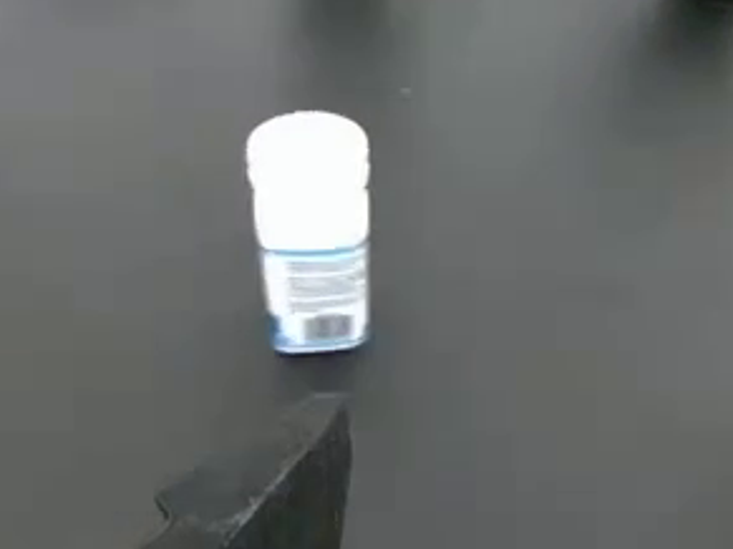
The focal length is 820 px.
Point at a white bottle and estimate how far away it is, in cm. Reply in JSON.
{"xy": [306, 144], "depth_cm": 27.9}
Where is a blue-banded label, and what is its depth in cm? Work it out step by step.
Pixel: (316, 280)
Endpoints: (267, 302), (365, 297)
Size in the image = √((365 - 267)² + (302 - 297)²) = 98 px
Actual size ≈ 3.6 cm
Distance from the camera = focal length · actual size / size in the image = 820 · 3.6 / 98 = 30.1 cm
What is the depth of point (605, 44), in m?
0.533
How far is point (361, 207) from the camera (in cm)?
28.9
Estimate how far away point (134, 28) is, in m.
0.490
